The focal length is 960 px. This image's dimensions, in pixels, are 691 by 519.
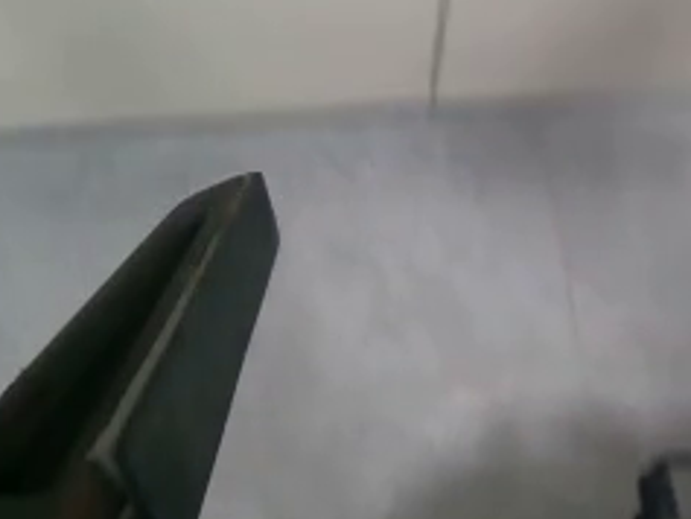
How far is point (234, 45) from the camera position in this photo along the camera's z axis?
692 mm

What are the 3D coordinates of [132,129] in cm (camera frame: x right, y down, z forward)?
(-18.2, -11.6, 90.3)

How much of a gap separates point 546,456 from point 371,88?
1.127 feet

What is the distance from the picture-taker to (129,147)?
0.897 metres

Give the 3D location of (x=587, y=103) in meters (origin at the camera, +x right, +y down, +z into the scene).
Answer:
(0.240, -0.157, 0.930)

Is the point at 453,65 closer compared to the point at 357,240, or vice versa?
the point at 453,65

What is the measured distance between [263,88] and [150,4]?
12.7cm

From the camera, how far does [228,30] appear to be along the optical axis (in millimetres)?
677

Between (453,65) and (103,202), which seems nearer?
(453,65)

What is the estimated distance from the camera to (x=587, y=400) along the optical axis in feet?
2.719

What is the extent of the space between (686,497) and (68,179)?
0.579 m

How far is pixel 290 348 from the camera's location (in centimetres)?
84.7

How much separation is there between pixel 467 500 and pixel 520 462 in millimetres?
55

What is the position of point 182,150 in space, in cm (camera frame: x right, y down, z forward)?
(-14.0, -9.8, 90.0)

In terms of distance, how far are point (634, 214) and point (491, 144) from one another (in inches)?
6.04

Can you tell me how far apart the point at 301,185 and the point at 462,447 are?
276mm

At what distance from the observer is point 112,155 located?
2.934 ft

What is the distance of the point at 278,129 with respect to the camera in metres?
0.911

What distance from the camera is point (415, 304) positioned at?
86.0cm

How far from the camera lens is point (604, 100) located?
3.052ft
